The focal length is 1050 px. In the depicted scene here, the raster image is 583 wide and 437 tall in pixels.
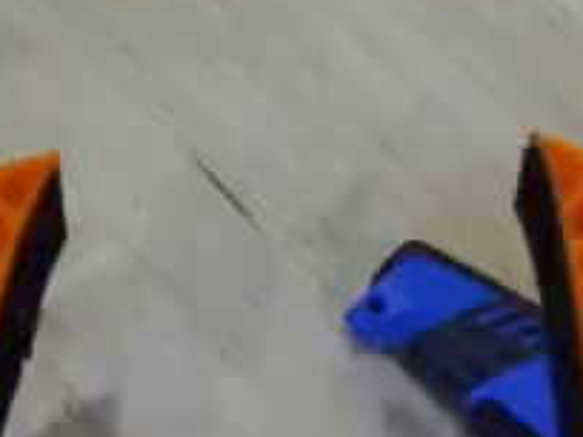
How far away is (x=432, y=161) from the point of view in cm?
42.8

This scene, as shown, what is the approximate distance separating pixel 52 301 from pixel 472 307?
147mm

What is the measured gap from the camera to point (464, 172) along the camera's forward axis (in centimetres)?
42.8

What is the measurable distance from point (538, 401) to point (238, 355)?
0.104 m

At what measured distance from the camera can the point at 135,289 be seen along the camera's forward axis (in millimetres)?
382

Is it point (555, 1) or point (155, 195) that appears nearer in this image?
point (155, 195)

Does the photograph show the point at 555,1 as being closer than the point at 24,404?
No

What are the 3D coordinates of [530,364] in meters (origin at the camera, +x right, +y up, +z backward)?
(0.080, -0.048, -0.361)

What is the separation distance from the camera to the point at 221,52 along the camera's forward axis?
1.395ft

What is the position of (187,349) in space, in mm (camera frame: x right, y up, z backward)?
(-37, -47, -378)

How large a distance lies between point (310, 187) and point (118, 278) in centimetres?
8.4

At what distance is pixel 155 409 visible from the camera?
36.8 cm

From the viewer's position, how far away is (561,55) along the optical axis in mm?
461

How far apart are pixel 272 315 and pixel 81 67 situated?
124 mm

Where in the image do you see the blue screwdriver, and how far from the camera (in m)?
(464, 335), 0.365 m

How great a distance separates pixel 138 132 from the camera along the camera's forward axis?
0.404 metres

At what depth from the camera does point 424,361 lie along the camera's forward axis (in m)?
0.373
